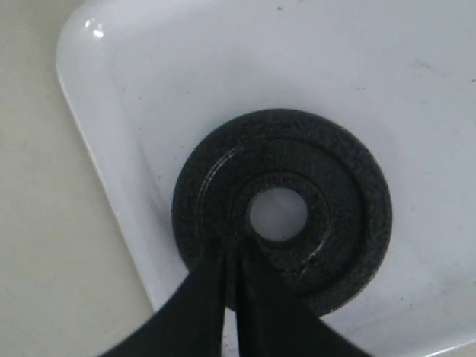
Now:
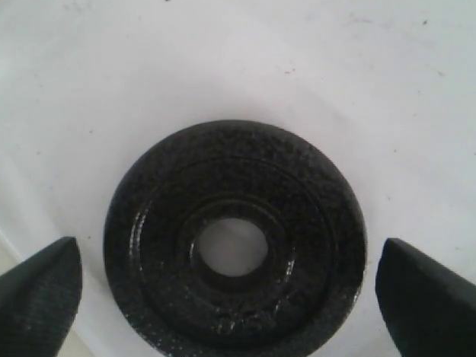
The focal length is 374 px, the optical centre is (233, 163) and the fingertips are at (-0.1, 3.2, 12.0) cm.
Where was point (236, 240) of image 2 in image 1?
[278, 211]
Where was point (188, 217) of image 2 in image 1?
[253, 179]
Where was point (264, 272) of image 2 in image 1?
[300, 240]
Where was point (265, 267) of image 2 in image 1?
[301, 236]
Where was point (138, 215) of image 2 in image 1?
[214, 166]
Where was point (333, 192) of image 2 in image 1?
[376, 188]
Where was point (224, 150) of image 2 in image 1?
[297, 133]
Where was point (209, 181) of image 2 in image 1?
[277, 155]
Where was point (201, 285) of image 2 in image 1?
[248, 236]
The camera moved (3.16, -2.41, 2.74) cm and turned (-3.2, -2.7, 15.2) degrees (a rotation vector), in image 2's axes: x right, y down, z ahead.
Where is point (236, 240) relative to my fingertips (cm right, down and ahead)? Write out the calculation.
Match in image 1: (278, 211)
Lens distortion: small
Corrected for the turn = (278, 211) rotated by (3.2, 2.7, -15.2) degrees = (304, 175)
Disparity in x = 304 - 236 = 68 px
Pixels from centre = 304 - 233 = 71 px
Depth = (focal length * move right - pixels from centre * move ahead) / disparity = (374 * 3.16 - 71 * 2.74) / 68 = (1181.84 - 194.54) / 68 = 987.3 / 68 = 14.5 cm
Right of the camera = (x - centre x) * depth / focal length = (236 - 233) * 14.5 / 374 = 0.1 cm
Down from the camera = (y - centre y) * depth / focal length = (240 - 163) * 14.5 / 374 = 3.0 cm
Offset = (right, down, depth) - fingertips = (0.1, 3.0, 14.5) - (-0.1, 3.2, 12.0) = (0.2, -0.2, 2.5) cm
Is that point where the fingertips would close? no
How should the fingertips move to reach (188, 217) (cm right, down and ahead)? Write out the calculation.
Match in image 1: (253, 179)
Lens distortion: small
Corrected for the turn = (253, 179) rotated by (3.2, 2.7, -15.2) degrees = (271, 150)
Disparity in x = 271 - 188 = 83 px
Pixels from centre = 271 - 233 = 38 px
Depth = (focal length * move right - pixels from centre * move ahead) / disparity = (374 * 3.16 - 38 * 2.74) / 83 = (1181.84 - 104.12) / 83 = 1077.72 / 83 = 13.0 cm
Right of the camera = (x - centre x) * depth / focal length = (188 - 233) * 13.0 / 374 = -1.6 cm
Down from the camera = (y - centre y) * depth / focal length = (217 - 163) * 13.0 / 374 = 1.9 cm
Offset = (right, down, depth) - fingertips = (-1.6, 1.9, 13.0) - (-0.1, 3.2, 12.0) = (-1.5, -1.3, 1.0) cm
Is that point where the fingertips would close? maybe
